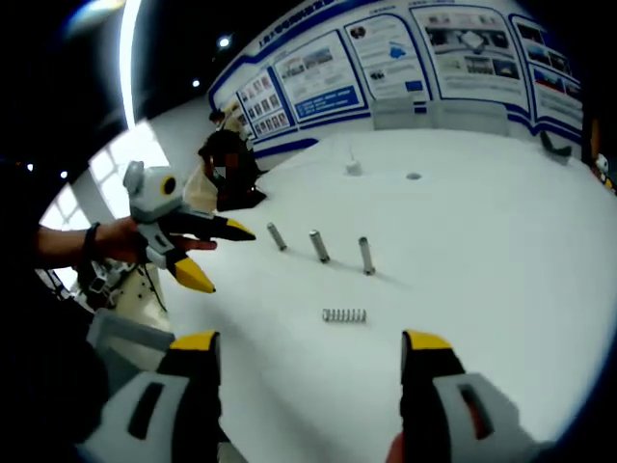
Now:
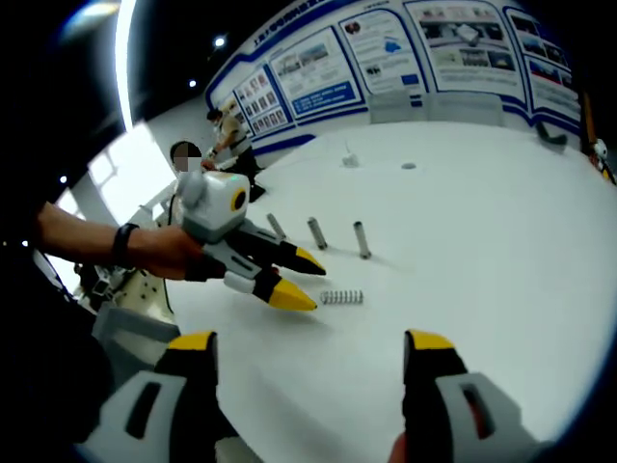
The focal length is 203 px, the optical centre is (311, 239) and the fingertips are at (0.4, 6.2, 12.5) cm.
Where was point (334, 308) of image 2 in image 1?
[335, 326]
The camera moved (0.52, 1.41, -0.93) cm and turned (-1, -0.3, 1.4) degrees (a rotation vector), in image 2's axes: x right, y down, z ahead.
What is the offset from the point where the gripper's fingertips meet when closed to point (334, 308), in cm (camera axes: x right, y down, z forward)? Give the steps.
Match in image 1: (335, 326)
Lens distortion: too large to triangulate
Depth ≈ 23.5 cm
Right of the camera ≈ 2.7 cm
Down from the camera ≈ 8.4 cm
From the fingertips = (right, down, depth) - fingertips = (2.7, 8.4, 23.5) - (0.4, 6.2, 12.5) = (2.3, 2.2, 11.0) cm
Would the fingertips close on that exact spot? no
